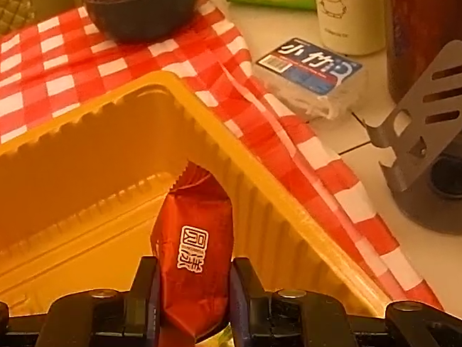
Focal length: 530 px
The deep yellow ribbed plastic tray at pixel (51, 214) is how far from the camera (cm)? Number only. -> 36.9
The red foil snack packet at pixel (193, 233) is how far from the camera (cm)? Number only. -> 13.8
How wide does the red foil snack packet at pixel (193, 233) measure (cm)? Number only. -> 2.0
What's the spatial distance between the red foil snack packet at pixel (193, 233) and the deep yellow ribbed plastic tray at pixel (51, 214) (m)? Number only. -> 0.254
